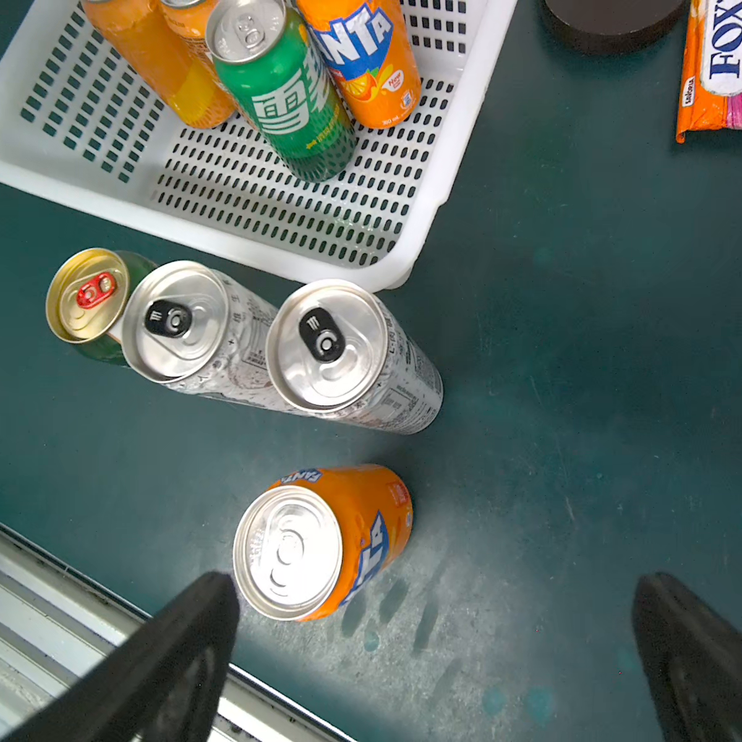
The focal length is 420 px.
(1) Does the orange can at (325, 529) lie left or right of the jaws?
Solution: left
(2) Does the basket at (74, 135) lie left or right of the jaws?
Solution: left
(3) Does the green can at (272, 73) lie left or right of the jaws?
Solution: left
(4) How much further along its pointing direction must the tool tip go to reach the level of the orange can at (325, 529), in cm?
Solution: approx. 7.6 cm
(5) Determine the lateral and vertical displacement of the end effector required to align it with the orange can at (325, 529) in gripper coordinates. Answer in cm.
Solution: 4.7 cm to the left and 6.1 cm down
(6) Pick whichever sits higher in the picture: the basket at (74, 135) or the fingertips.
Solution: the basket at (74, 135)
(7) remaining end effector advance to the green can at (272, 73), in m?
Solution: approx. 0.246 m
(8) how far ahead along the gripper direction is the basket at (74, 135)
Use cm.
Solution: approx. 31.6 cm
